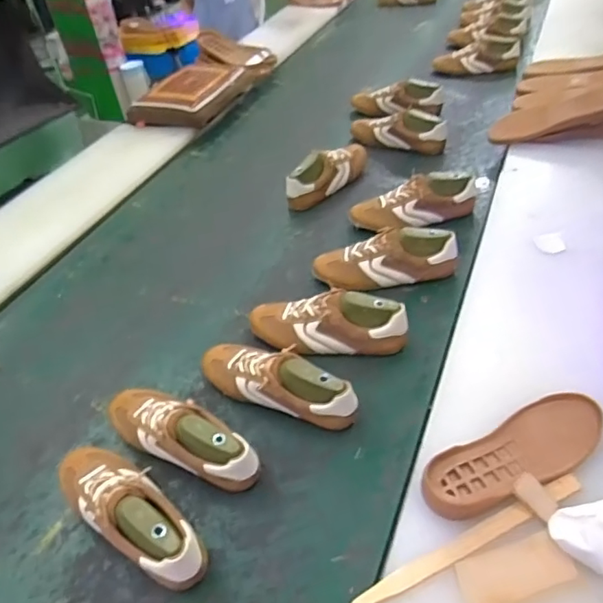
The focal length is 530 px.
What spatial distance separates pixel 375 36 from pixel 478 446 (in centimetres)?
221.9

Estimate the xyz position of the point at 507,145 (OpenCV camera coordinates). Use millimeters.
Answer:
(508, -384, 1301)

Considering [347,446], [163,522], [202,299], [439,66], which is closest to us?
[163,522]

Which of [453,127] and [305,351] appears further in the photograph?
[453,127]

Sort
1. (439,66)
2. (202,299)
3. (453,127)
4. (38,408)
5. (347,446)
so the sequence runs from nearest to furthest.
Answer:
1. (347,446)
2. (38,408)
3. (202,299)
4. (453,127)
5. (439,66)

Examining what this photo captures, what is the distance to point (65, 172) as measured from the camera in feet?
4.40

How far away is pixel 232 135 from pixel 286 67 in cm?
61.5

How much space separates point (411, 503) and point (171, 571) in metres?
0.29

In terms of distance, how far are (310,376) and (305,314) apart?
15.6 cm

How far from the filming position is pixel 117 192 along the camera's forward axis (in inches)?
53.76

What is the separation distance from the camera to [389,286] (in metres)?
1.01

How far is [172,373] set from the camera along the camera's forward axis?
2.966 feet

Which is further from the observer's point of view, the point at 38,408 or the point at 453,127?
the point at 453,127

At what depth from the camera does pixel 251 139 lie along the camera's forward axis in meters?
1.55

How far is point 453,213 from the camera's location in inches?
45.76

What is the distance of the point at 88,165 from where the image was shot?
1.37 m

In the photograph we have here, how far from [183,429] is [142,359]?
0.27 m

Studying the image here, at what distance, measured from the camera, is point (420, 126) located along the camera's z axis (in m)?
1.39

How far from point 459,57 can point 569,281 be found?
3.891ft

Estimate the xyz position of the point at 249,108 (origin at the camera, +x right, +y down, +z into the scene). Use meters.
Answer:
(-0.172, -0.640, 1.757)

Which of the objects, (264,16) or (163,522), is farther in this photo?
(264,16)

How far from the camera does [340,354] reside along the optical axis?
0.90m

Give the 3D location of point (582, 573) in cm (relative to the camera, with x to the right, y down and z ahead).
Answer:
(29.5, 28.6, 55.6)
